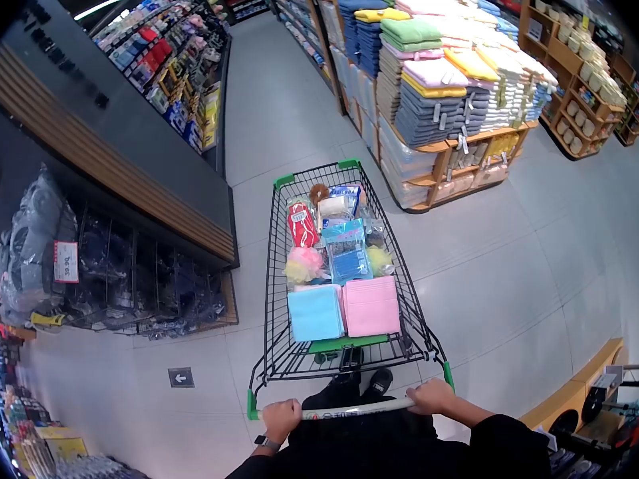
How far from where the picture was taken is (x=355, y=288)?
797 millimetres

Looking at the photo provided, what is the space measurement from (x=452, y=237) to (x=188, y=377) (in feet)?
7.500

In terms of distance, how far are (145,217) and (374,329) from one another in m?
1.096

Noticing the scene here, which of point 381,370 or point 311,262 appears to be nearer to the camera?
point 311,262

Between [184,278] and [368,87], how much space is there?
143.7 cm

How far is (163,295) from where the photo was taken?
1.020 metres

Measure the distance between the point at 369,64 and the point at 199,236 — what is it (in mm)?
1313

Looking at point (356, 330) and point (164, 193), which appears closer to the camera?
point (356, 330)

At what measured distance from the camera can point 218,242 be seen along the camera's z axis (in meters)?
1.506

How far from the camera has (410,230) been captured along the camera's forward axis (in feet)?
4.972

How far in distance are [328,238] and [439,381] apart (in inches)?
24.16

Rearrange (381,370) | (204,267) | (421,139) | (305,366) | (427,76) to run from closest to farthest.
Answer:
(427,76), (421,139), (305,366), (381,370), (204,267)

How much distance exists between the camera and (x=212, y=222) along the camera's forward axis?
1.568m

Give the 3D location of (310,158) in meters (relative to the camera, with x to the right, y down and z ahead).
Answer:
(-0.071, -0.677, 1.985)

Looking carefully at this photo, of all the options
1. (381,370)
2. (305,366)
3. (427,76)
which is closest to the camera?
(427,76)

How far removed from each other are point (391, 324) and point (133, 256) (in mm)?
1083

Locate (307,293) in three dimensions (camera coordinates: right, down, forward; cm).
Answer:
(-4.0, 18.7, 83.7)

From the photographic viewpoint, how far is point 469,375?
3.529ft

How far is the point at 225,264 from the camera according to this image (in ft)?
5.270

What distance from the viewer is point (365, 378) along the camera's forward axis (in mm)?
1205

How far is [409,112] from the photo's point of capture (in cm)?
85.4

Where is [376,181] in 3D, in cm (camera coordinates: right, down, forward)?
(41.6, -42.1, 171.8)

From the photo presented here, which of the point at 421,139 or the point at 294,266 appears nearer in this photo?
the point at 294,266
